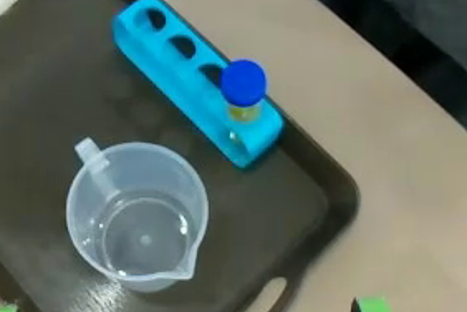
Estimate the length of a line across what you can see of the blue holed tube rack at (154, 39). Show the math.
Real size ≈ 17.3 cm
Opposite edges: (133, 3), (272, 143)
Apparent size = √((272 - 133)² + (143 - 3)²) = 197 px
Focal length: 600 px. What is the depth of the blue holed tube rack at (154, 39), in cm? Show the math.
Depth = focal length · real size / apparent size = 600 · 17.3 / 197 = 52.7 cm
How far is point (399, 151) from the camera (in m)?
0.54
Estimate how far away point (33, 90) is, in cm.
55.5
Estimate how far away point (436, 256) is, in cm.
50.2
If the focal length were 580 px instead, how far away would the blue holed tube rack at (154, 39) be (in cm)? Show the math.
Depth = focal length · real size / apparent size = 580 · 17.3 / 197 = 50.9 cm
